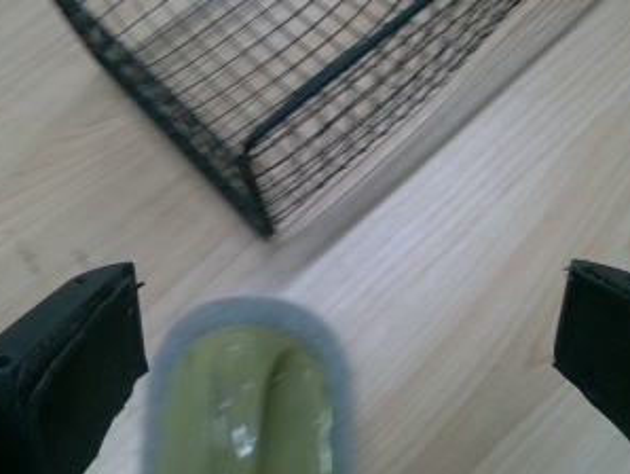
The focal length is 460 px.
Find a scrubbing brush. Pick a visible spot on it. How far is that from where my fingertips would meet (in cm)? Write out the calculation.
Where the fingertips would meet: at (337, 284), depth ≈ 11.4 cm
Scrubbing brush: at (250, 396), depth ≈ 16.4 cm
Forward = object depth - fingertip depth = 16.4 - 11.4 = 5.0 cm
Right of the fingertips ≈ -2.7 cm
Down from the fingertips ≈ 4.4 cm
Total distance = √(forward² + right² + down²) = √(5.0² + (-2.7)² + 4.4²) = 7.2 cm
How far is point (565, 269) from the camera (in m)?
0.198
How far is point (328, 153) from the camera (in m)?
0.223
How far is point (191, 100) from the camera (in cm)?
24.1
